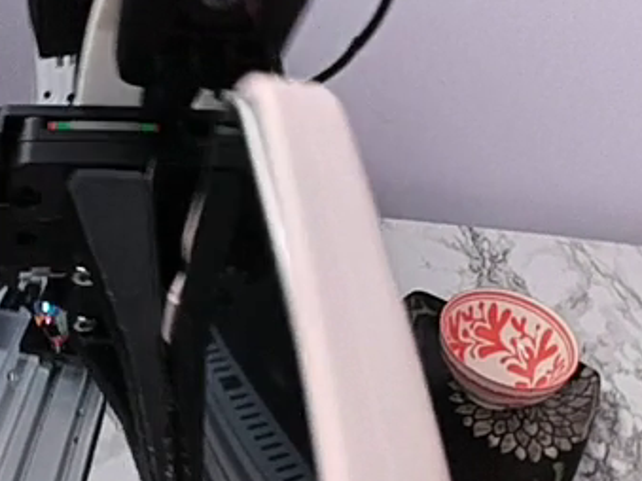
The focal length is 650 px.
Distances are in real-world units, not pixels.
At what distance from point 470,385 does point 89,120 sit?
0.366 m

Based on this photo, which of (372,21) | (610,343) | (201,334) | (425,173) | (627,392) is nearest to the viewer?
(201,334)

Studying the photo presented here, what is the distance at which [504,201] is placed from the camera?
800 mm

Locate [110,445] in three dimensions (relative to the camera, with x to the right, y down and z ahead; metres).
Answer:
(-0.146, 0.144, 0.426)

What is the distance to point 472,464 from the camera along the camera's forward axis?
1.470 ft

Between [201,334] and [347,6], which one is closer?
[201,334]

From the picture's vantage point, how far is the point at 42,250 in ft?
0.569

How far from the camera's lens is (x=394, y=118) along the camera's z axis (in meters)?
0.735

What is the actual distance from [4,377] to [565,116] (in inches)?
26.09

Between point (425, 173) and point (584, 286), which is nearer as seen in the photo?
point (584, 286)

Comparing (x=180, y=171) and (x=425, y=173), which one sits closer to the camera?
(x=180, y=171)

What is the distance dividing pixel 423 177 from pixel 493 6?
0.219 meters

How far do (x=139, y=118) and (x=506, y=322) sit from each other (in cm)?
42.4

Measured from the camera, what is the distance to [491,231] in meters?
0.755

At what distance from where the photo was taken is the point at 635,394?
0.547 meters

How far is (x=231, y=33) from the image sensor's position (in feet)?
0.405

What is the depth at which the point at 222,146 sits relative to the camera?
172 millimetres

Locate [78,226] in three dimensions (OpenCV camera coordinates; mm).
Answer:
(-58, -4, 148)

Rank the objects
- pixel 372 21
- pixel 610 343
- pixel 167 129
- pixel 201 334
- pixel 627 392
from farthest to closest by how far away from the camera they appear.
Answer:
pixel 372 21 → pixel 610 343 → pixel 627 392 → pixel 167 129 → pixel 201 334

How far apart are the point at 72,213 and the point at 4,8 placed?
605mm

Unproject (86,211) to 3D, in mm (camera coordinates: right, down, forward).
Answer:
(-56, -7, 149)

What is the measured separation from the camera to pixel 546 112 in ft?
2.430

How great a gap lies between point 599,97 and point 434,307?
36.5cm
